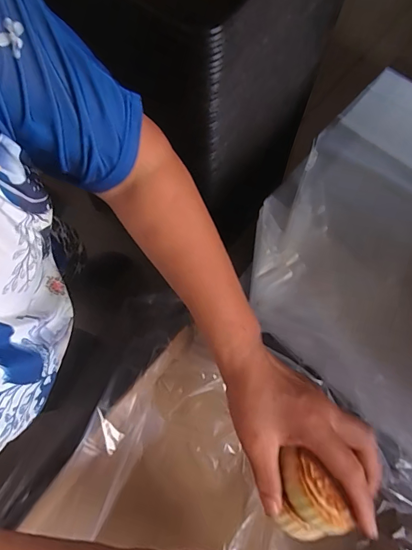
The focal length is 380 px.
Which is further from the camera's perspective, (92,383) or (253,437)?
(92,383)

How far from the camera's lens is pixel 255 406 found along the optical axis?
0.336m

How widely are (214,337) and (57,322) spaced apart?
0.185m

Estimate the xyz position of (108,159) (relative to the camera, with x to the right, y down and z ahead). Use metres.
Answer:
(-0.078, -0.095, 0.299)

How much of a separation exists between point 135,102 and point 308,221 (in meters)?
0.391

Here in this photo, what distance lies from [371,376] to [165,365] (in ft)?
0.899

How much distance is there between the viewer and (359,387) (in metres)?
0.523

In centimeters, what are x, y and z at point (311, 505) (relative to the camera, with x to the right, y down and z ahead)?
(8.3, 17.0, 32.2)

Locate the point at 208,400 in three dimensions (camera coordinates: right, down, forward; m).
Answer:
(0.007, 0.154, 0.525)

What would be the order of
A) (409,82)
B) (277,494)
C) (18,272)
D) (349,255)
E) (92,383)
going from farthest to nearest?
1. (92,383)
2. (409,82)
3. (349,255)
4. (277,494)
5. (18,272)

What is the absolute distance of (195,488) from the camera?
52.1 cm

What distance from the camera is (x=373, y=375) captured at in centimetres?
53.2

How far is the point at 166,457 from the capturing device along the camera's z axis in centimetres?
53.4

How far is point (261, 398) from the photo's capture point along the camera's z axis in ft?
1.107

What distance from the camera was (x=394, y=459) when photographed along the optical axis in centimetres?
47.1

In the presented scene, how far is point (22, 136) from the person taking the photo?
258 millimetres

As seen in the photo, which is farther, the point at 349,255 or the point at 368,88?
the point at 368,88

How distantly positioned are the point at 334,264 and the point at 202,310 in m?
0.319

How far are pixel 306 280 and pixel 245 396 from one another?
0.282 meters

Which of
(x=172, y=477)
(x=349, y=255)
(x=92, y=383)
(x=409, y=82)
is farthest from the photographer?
(x=92, y=383)

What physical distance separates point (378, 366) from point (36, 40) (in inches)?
21.16

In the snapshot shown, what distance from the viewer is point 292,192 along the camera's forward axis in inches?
24.23

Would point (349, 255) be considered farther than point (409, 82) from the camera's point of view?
No
